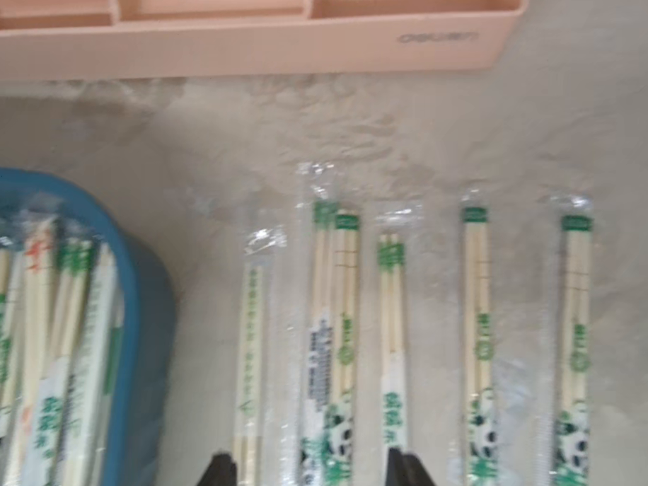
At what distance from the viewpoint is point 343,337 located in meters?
0.213

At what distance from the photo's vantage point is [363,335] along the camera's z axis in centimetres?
21.8

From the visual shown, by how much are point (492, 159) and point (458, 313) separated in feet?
0.226

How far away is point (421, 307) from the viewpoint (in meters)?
0.218

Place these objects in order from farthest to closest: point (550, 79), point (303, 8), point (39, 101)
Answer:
point (39, 101) → point (550, 79) → point (303, 8)

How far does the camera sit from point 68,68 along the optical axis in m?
0.228

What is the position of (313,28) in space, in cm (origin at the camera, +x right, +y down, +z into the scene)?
(-0.4, -8.2, 19.1)

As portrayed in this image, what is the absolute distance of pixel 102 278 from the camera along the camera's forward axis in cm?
21.4

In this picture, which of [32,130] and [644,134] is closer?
[644,134]

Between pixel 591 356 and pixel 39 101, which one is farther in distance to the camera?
pixel 39 101

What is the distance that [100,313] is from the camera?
0.211 m

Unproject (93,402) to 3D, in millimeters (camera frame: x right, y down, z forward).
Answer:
(-99, 63, 204)

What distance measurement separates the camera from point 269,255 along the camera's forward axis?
0.737 feet

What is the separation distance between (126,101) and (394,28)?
5.54 inches

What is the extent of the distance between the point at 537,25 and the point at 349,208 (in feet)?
0.404

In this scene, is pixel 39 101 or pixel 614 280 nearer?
pixel 614 280

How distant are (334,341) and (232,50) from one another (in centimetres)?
12.9

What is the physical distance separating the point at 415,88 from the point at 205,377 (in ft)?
0.531

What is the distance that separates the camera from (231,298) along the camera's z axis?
224 mm

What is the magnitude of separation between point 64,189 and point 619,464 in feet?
0.791

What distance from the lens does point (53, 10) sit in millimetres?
224

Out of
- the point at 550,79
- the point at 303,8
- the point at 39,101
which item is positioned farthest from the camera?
the point at 39,101

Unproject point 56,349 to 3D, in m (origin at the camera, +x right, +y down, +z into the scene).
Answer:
(-0.118, 0.043, 0.209)
